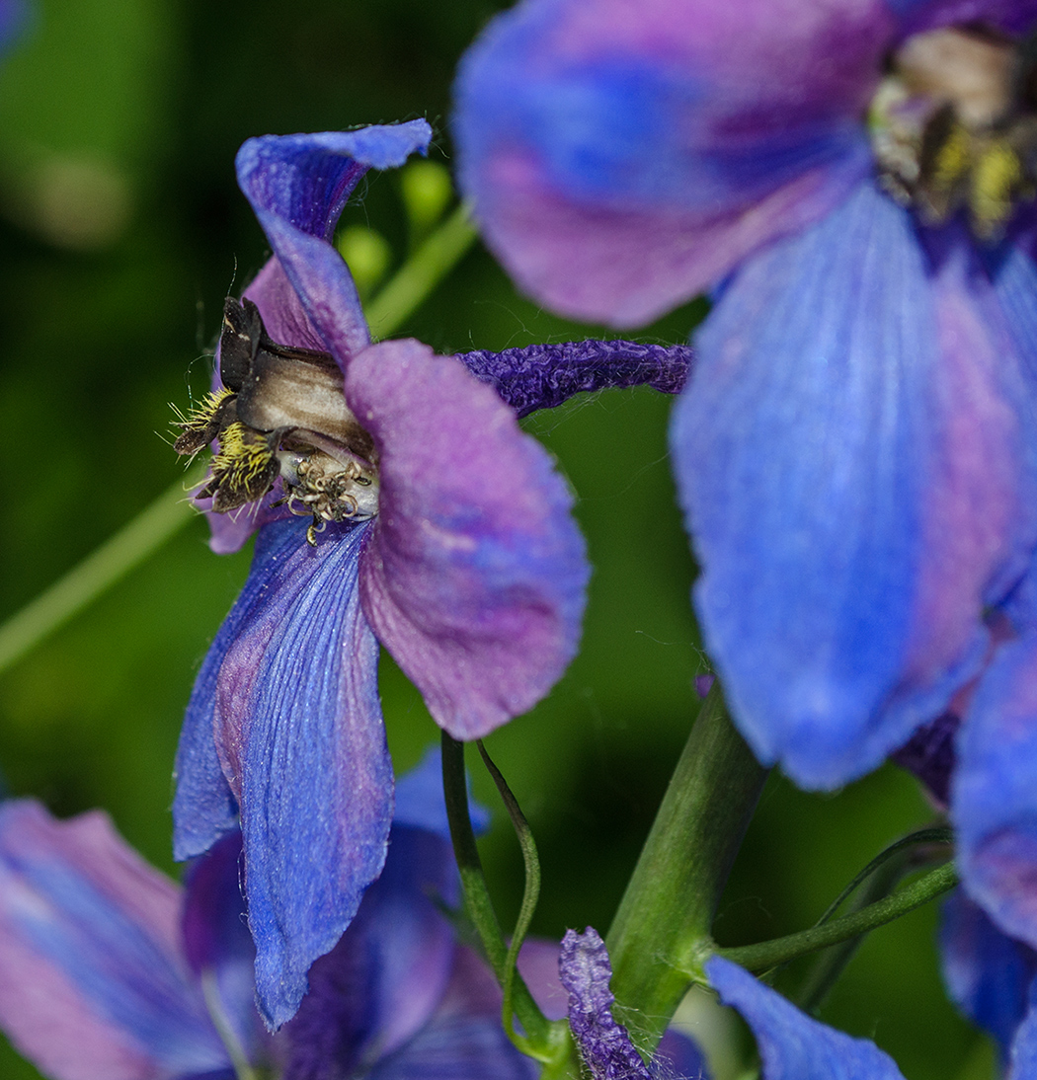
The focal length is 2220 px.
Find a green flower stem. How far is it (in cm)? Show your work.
Pixel: (683, 872)
Endpoints: (642, 1046), (716, 684)
Size in pixels = √((716 - 642)² + (1046 - 684)²) = 369 px
Real size ≈ 1.6 cm
Distance = focal length × real size / size in pixels = 2220 × 1.6 / 369 = 9.6 cm
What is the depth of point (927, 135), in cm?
8.0
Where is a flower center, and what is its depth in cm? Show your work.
Pixel: (280, 429)
Endpoints: (225, 305), (355, 520)
Size in pixels = √((355 - 225)² + (520 - 305)²) = 251 px
Real size ≈ 1.1 cm
Distance = focal length × real size / size in pixels = 2220 × 1.1 / 251 = 9.7 cm
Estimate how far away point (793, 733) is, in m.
0.077
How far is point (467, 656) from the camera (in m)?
0.082
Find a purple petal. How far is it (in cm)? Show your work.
Pixel: (302, 753)
Endpoints: (289, 1017), (307, 524)
Size in pixels = √((307 - 289)² + (1017 - 524)²) = 493 px
Real size ≈ 2.0 cm
Distance = focal length × real size / size in pixels = 2220 × 2.0 / 493 = 9.0 cm
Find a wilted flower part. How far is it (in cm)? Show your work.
Pixel: (361, 555)
Endpoints: (290, 1015), (414, 121)
Size in pixels = √((414 - 290)² + (1015 - 121)²) = 903 px
Real size ≈ 3.6 cm
Distance = focal length × real size / size in pixels = 2220 × 3.6 / 903 = 8.9 cm
